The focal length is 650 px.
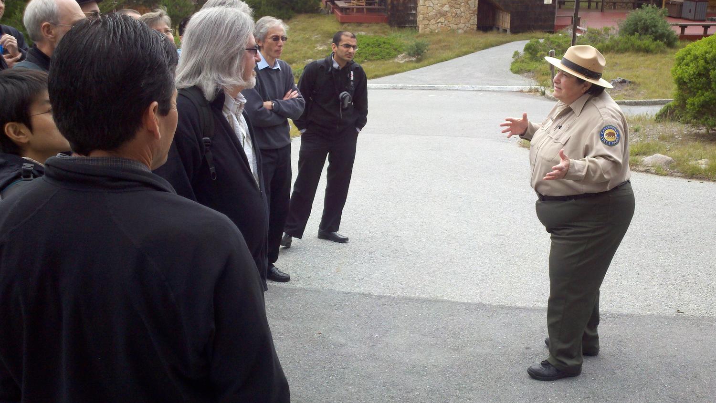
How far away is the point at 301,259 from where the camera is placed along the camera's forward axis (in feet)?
18.6

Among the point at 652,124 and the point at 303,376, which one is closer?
the point at 303,376

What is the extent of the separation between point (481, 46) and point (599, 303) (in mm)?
21633

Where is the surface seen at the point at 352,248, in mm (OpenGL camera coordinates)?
(-50, -434, -5935)

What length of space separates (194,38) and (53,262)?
192 cm

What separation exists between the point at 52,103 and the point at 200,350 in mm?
647

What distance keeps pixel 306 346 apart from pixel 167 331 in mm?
2822

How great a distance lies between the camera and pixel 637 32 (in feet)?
68.8

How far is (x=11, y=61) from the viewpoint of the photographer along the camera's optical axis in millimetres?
4725

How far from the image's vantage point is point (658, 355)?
403 centimetres

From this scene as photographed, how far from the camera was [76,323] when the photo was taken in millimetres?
1435

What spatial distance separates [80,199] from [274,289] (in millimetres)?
3685

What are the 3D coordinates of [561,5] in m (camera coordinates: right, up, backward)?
(10.57, 10.21, -33.45)

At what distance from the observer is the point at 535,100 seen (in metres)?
15.5

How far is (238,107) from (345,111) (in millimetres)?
2520

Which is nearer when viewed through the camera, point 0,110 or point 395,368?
point 0,110

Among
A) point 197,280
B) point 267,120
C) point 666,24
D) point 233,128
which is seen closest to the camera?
point 197,280

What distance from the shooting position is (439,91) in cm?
1760

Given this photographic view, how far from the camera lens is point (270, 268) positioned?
203 inches

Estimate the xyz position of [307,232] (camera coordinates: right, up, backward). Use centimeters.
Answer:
(-50, -30, -635)

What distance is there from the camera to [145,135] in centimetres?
149

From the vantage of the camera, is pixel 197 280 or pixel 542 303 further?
pixel 542 303

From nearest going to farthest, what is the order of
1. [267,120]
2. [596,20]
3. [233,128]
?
[233,128] < [267,120] < [596,20]
